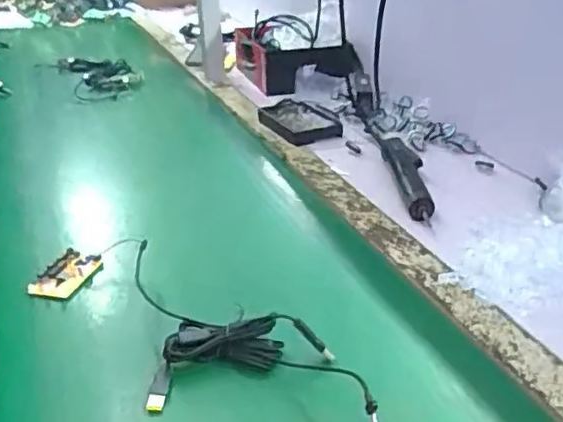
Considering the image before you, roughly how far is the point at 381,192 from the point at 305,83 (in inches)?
16.77

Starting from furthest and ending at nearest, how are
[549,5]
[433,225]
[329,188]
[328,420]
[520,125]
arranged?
1. [520,125]
2. [549,5]
3. [329,188]
4. [433,225]
5. [328,420]

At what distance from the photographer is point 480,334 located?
1.858 feet

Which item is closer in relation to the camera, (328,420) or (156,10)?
(328,420)

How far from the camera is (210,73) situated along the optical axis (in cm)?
144.7

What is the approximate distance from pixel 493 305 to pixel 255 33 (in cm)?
102.8

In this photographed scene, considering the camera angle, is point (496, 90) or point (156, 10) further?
point (156, 10)

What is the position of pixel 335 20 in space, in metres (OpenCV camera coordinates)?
(0.118, -0.415, 1.330)

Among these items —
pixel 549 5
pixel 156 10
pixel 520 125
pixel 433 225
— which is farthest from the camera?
pixel 156 10

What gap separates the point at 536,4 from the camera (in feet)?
3.26

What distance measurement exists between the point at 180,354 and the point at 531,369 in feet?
1.00

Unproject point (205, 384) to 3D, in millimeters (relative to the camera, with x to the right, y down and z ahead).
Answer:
(-93, 214, 764)

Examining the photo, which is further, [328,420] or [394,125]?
[394,125]

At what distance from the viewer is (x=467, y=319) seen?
0.59 m

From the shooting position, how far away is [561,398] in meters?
0.49

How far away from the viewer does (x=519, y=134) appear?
1247mm

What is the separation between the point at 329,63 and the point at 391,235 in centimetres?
61.4

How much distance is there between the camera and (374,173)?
0.94 m

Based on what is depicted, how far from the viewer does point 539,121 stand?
119.4cm

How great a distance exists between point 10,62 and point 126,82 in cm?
47.5

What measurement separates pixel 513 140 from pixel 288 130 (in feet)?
1.70

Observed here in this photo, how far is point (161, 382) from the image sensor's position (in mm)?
516

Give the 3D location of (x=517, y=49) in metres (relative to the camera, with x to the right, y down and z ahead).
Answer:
(0.435, -0.298, 1.109)
